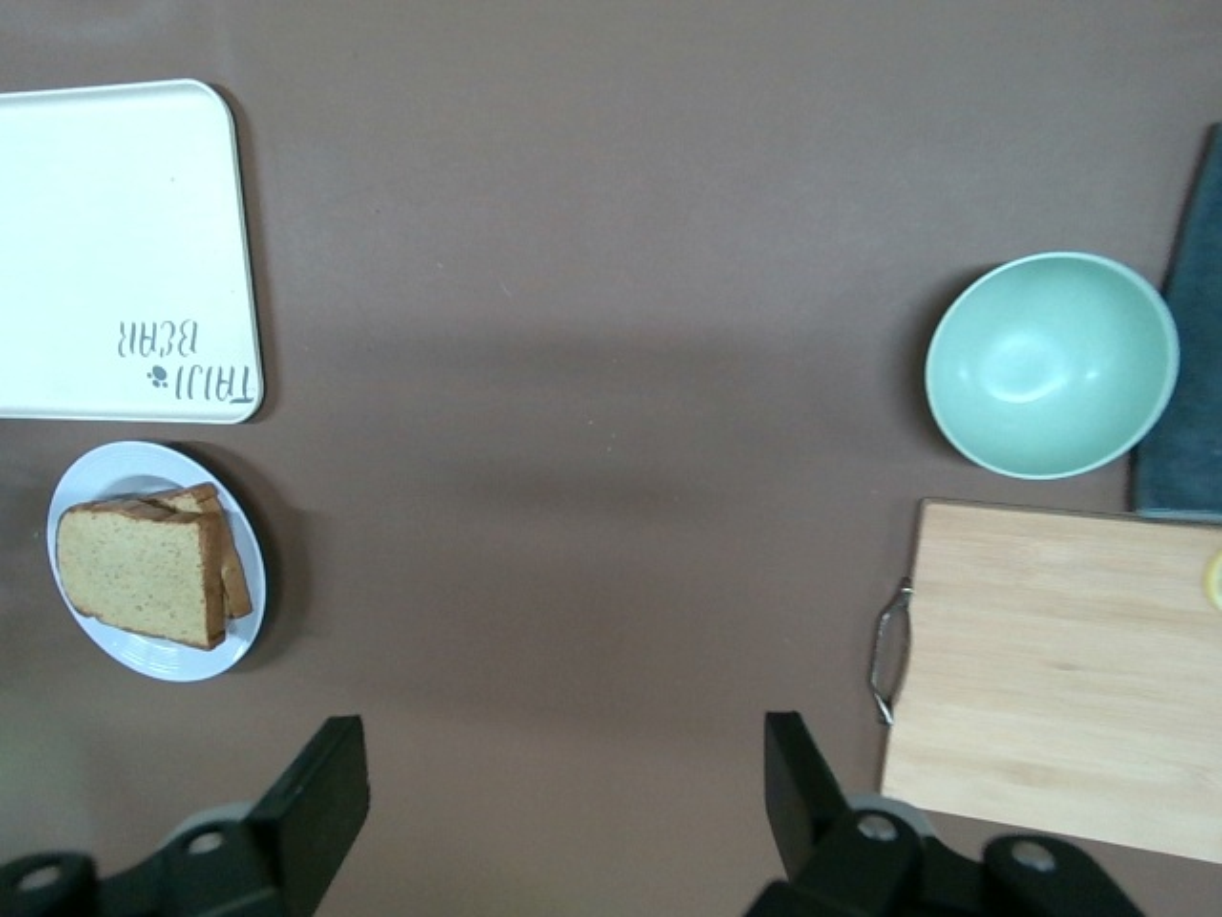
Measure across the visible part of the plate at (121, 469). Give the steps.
Actual size ≈ 22.0 cm
Edges: (99, 447), (214, 676)
Size in pixels = √((214 − 99)² + (676 − 447)²) = 256 px
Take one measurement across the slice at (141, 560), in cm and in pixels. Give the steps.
Actual size ≈ 10.9 cm
Edges: (141, 501), (141, 633)
Size in pixels = 633 − 501 = 132 px
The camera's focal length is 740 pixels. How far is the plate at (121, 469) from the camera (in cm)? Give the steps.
Distance = focal length × actual size / size in pixels = 740 × 22.0 / 256 = 63.6 cm
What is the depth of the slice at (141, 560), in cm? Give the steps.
Distance = focal length × actual size / size in pixels = 740 × 10.9 / 132 = 61.1 cm
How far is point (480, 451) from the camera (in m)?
0.580
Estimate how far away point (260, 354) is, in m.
0.605
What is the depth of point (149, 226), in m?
0.600
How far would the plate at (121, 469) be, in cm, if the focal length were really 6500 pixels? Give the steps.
Distance = focal length × actual size / size in pixels = 6500 × 22.0 / 256 = 558.6 cm
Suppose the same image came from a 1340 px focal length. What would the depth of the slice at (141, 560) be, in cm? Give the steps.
Distance = focal length × actual size / size in pixels = 1340 × 10.9 / 132 = 110.7 cm
